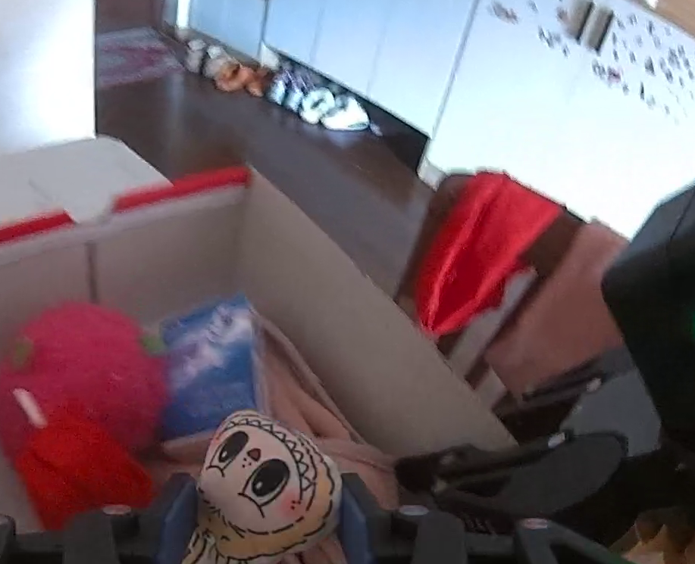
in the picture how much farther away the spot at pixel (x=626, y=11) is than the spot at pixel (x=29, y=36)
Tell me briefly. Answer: The spot at pixel (x=626, y=11) is 364 mm farther back.
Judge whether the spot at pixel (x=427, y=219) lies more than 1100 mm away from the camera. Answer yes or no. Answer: no
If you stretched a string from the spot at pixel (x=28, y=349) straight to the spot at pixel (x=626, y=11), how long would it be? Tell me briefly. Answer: Somewhere around 1688 mm.
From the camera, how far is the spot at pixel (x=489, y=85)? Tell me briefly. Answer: The depth is 1755 mm.
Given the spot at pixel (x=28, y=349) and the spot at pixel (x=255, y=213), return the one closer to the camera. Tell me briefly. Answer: Closer: the spot at pixel (x=28, y=349)
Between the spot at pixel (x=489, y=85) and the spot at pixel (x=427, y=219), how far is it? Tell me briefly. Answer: Roughly 1331 mm.
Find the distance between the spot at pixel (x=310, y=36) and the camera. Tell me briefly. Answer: The camera is 2230 mm from the spot at pixel (x=310, y=36).
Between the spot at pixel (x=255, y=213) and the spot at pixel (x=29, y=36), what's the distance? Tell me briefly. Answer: Roughly 1015 mm in a straight line.
